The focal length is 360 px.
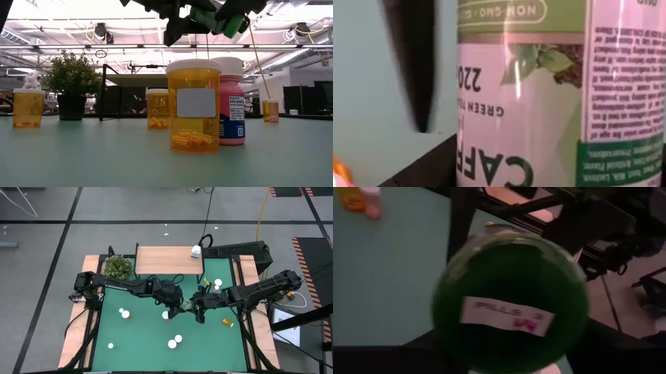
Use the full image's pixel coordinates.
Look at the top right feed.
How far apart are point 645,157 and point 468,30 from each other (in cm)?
4.5

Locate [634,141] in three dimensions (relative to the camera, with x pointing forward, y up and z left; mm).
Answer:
(71, -10, -27)

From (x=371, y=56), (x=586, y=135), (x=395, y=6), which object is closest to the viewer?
(x=586, y=135)

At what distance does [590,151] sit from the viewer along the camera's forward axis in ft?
0.225

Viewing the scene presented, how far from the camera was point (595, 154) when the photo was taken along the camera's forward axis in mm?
69

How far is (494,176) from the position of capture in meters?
0.073

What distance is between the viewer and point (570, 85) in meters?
0.067

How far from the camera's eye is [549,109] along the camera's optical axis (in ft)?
0.223

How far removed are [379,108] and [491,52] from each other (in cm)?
29.8

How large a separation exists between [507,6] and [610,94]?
1.03 inches

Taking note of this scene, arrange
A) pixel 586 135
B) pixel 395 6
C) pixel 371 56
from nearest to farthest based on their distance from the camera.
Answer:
pixel 586 135
pixel 395 6
pixel 371 56

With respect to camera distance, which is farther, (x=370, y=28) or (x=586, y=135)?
(x=370, y=28)

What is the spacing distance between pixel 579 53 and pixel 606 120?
0.046 feet

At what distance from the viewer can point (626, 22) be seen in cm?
6.7

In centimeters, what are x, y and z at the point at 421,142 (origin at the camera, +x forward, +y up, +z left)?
(32.4, -4.4, 6.9)

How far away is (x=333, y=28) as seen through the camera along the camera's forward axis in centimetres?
40.1

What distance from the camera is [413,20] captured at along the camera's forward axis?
9.3 centimetres

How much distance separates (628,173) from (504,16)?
40 mm

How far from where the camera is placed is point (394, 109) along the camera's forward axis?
34.3 cm

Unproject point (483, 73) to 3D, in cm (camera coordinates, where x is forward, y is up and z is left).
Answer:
(7.3, 0.4, 0.3)

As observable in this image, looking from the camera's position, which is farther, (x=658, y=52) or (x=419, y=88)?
(x=419, y=88)

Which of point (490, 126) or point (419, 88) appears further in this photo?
point (419, 88)

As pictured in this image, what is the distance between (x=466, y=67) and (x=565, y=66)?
0.072 ft
